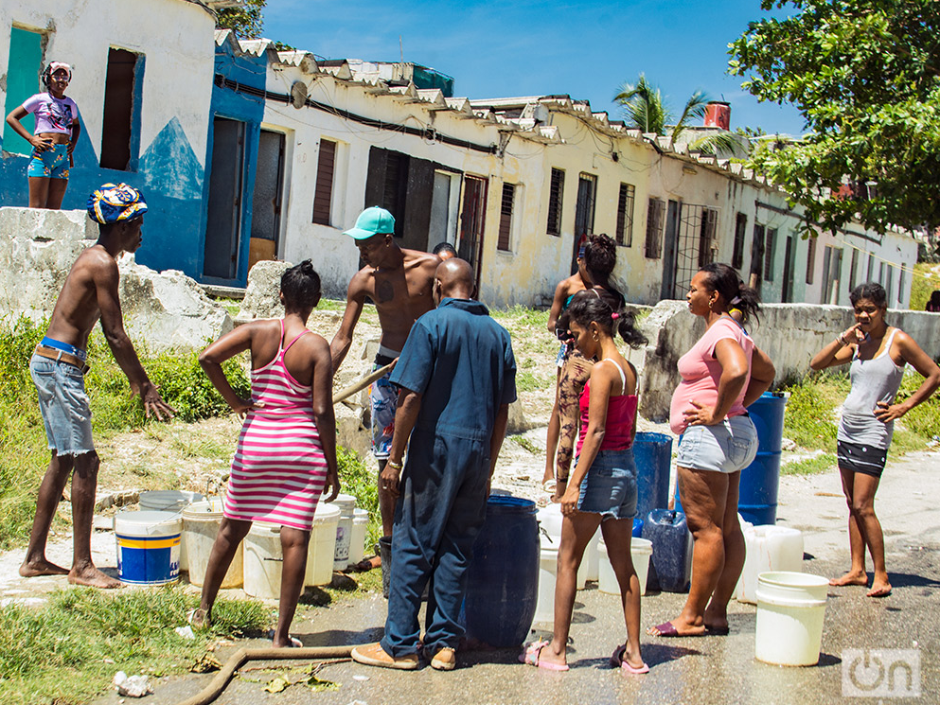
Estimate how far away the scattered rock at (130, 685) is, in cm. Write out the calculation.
Opposite edges: (112, 681), (152, 689)
True size: about 16.0 cm
Size in the image = sqrt((152 - 112)^2 + (689 - 681)^2) = 41 px
Focal length: about 1000 px
Distance from the camera = focal length * true size / size in the image = 1000 * 16.0 / 41 = 390.2 cm
